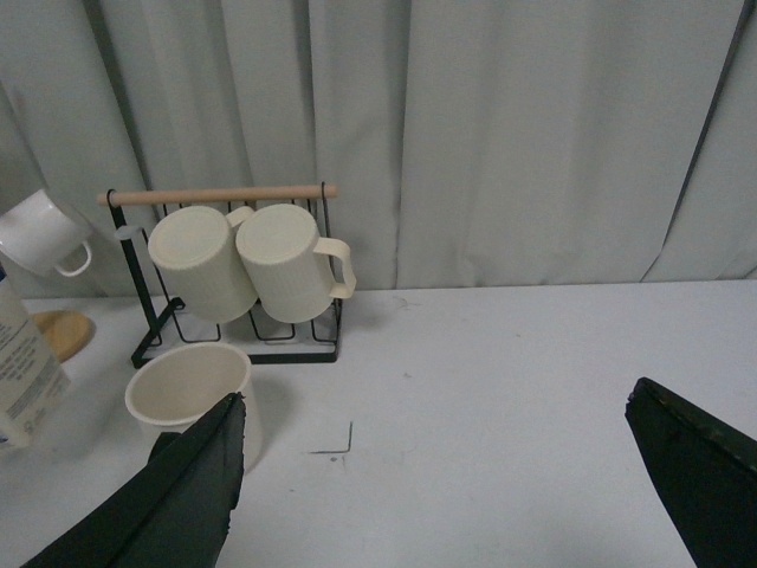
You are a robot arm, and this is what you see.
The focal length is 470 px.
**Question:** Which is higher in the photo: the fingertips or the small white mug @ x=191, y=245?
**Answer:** the small white mug @ x=191, y=245

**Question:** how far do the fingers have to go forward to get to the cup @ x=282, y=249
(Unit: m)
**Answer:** 0.299

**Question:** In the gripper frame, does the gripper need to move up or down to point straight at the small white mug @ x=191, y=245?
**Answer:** down

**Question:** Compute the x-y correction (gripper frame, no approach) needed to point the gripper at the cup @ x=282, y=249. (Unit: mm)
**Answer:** left: 94; down: 106

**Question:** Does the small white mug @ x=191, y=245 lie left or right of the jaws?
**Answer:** left

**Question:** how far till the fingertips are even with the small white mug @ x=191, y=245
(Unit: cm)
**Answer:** 30.4

